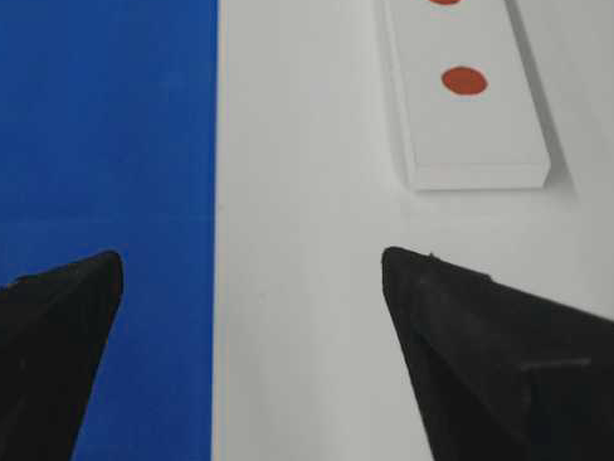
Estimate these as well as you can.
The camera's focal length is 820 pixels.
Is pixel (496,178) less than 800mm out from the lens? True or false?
true
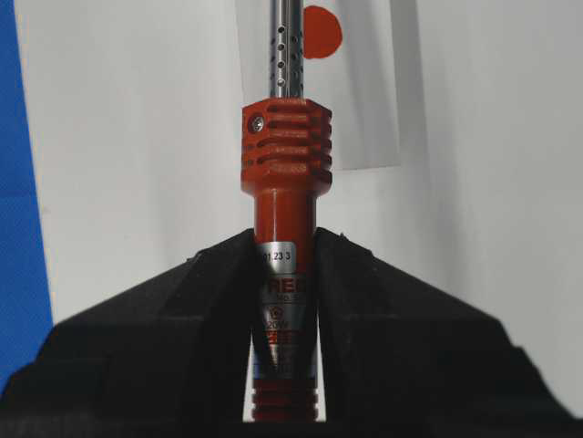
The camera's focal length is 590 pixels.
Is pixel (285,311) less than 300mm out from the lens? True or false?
true
